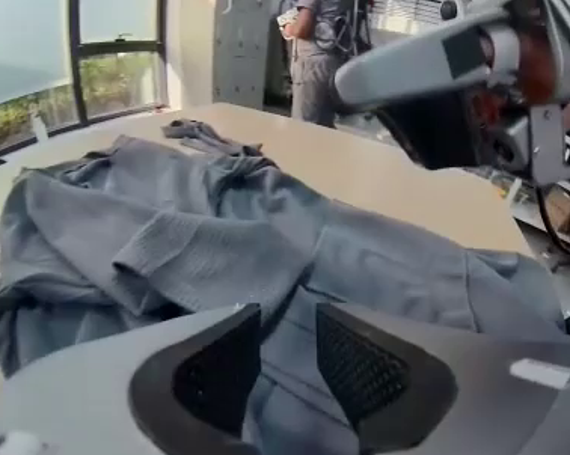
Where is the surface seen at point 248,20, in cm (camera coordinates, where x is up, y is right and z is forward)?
(193.6, -35.3, 158.7)

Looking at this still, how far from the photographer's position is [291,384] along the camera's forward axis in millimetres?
137

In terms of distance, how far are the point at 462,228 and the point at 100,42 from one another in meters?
2.553

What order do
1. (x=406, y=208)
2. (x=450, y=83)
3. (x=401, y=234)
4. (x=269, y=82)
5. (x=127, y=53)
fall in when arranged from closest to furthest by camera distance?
(x=450, y=83), (x=401, y=234), (x=406, y=208), (x=127, y=53), (x=269, y=82)

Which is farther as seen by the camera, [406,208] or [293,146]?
[293,146]

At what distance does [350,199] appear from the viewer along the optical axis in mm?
350

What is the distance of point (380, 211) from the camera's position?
334mm

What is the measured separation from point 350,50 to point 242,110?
0.847 meters

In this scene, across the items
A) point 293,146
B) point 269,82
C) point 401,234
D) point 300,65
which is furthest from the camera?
point 269,82

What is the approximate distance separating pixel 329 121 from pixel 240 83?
3.837 ft

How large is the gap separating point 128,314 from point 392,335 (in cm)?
18.6

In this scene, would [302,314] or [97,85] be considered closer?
[302,314]

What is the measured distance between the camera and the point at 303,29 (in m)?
0.994

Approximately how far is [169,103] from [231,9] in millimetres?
1147

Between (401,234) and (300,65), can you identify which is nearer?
(401,234)

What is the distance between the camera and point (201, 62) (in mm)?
1590

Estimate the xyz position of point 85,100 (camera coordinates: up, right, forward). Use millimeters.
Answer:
(1033, -1740, 1369)

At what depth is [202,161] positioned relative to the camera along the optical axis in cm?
30.7

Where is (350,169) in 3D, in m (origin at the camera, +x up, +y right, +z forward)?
(0.116, 0.134, 0.440)

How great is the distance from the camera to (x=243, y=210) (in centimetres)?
27.9

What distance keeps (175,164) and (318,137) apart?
1.359 feet

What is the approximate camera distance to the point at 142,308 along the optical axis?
0.162 m

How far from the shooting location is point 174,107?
2022 mm
